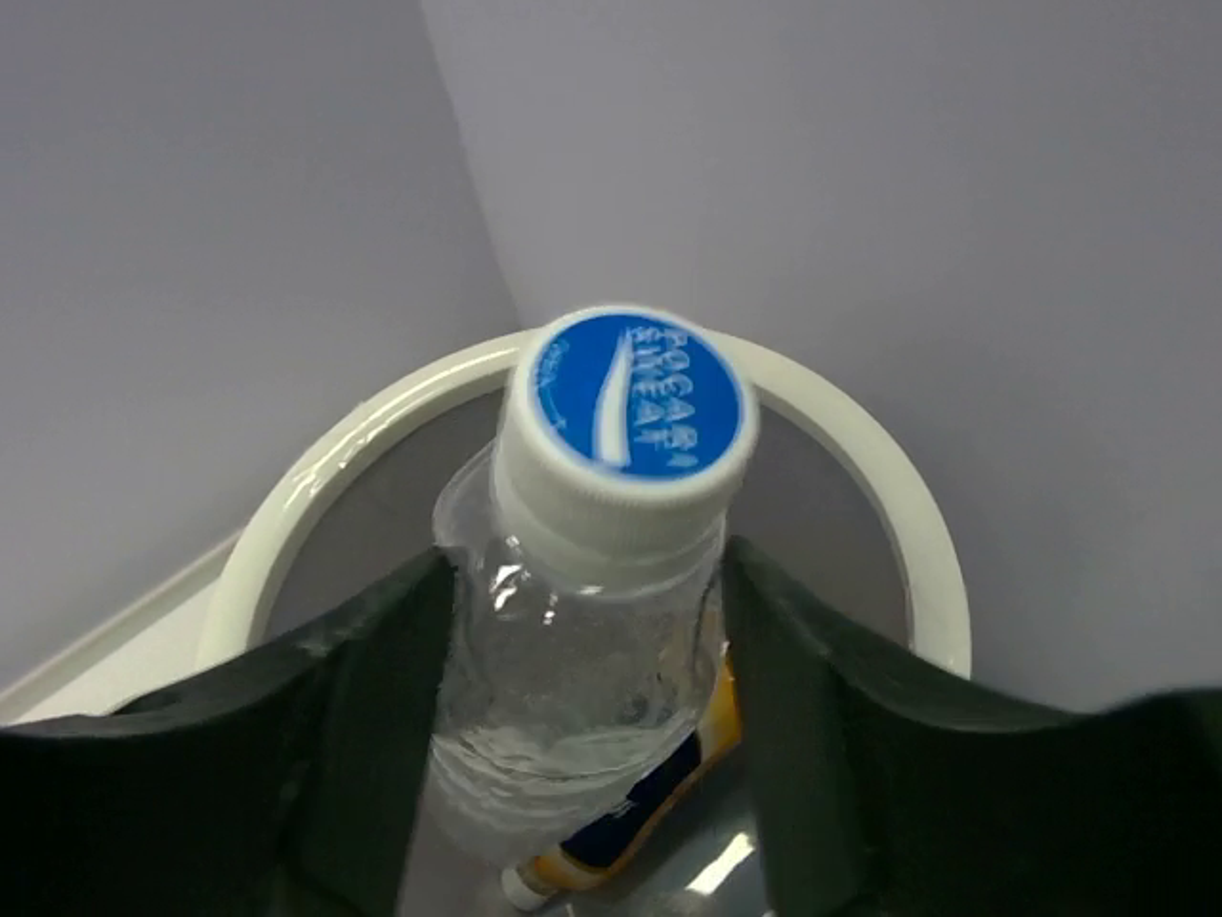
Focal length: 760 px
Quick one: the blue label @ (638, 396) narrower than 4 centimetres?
yes
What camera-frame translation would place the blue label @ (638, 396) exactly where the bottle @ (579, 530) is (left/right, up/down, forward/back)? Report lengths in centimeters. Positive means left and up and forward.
0.8, -1.8, -0.1
